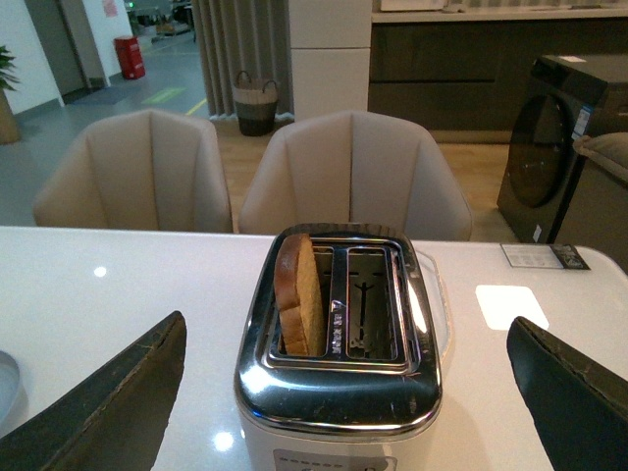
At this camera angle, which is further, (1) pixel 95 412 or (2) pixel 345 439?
(2) pixel 345 439

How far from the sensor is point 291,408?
0.839 ft

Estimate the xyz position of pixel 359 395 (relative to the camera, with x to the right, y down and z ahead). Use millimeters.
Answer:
(30, 103, 258)

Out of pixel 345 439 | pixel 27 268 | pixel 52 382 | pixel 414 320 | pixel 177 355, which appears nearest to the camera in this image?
pixel 177 355

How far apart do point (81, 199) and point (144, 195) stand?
143mm

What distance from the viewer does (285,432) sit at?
256 millimetres

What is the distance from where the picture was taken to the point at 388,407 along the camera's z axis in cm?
25.2

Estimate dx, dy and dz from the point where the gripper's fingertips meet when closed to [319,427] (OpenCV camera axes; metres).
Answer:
(-0.005, 0.098, 0.149)

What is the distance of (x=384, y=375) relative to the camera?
10.56 inches

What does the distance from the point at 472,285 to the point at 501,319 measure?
8.2 cm

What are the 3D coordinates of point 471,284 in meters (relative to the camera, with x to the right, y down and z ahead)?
(0.262, 0.073, 0.650)

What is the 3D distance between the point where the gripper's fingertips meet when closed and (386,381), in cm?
18.4

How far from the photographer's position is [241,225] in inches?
32.86

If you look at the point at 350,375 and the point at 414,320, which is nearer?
the point at 350,375

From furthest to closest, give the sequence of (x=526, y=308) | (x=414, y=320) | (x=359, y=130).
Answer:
1. (x=359, y=130)
2. (x=526, y=308)
3. (x=414, y=320)

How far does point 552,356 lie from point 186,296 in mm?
614

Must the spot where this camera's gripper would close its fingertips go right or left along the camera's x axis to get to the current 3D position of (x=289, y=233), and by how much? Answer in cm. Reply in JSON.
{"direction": "left", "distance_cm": 3.4}

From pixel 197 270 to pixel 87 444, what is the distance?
0.660 meters

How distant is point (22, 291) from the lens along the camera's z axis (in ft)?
2.137

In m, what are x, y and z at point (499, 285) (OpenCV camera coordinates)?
(0.309, 0.075, 0.647)

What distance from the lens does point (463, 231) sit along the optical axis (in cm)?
79.9

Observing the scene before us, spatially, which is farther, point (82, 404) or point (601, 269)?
point (601, 269)

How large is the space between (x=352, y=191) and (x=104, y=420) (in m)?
0.864

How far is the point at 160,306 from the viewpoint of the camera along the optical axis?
618 millimetres

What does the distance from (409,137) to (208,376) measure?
0.638m

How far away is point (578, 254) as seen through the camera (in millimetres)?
708

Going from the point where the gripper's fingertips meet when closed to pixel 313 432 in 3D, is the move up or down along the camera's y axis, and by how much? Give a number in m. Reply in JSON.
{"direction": "down", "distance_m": 0.101}
